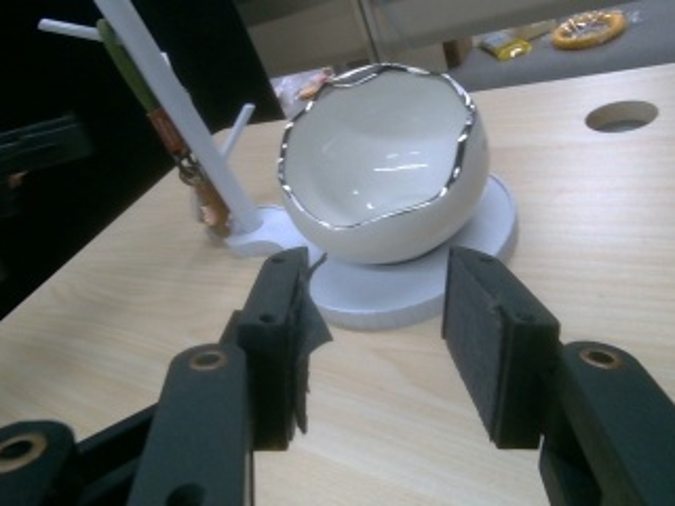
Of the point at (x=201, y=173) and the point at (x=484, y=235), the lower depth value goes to the point at (x=484, y=235).
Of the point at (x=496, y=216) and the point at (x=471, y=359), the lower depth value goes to the point at (x=471, y=359).
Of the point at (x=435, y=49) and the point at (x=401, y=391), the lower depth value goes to the point at (x=401, y=391).
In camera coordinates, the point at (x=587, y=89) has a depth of 16 in.
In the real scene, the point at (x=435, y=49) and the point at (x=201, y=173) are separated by 77 in, point to point.
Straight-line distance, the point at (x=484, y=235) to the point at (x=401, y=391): 5 in.
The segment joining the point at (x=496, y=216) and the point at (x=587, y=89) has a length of 8 in.
